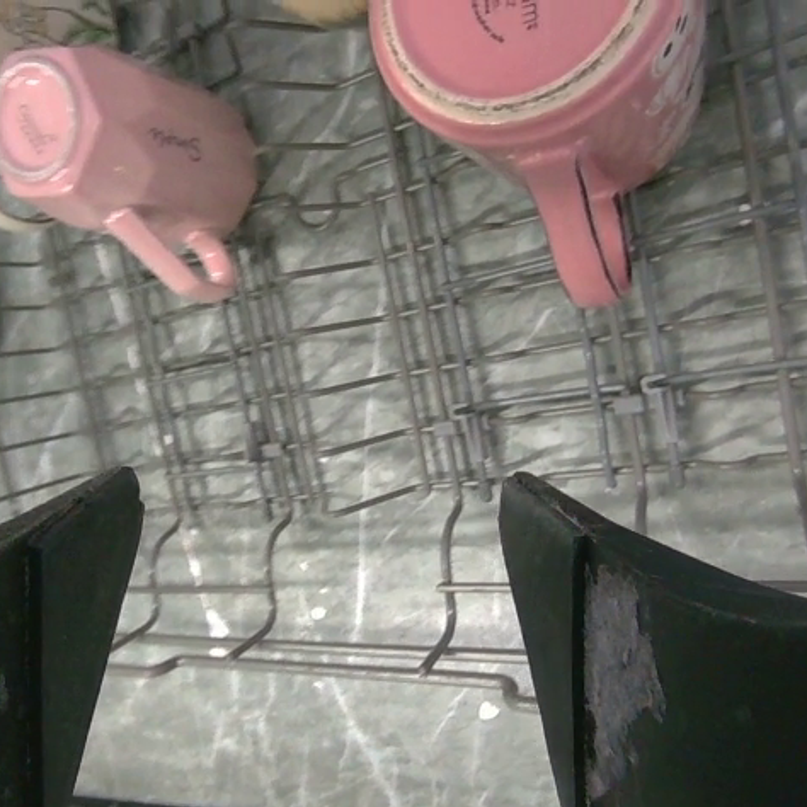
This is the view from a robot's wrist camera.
Operator: How far forward, along the gripper's axis, is the rack located at (469, 411) from the tips of the jaws, in mm?
Robot: 120 mm
Operator: How far forward, along the gripper's axis, is the dark pink-red cup located at (537, 77) from the tips of the jaws, in mm?
Robot: 92 mm
Operator: How far do the fingertips need to slide left or right to match up with the dark pink-red cup located at (537, 77), in mm?
Robot: 52 mm to the right
Operator: Align with the rack located at (469, 411): left or right?
Robot: Right
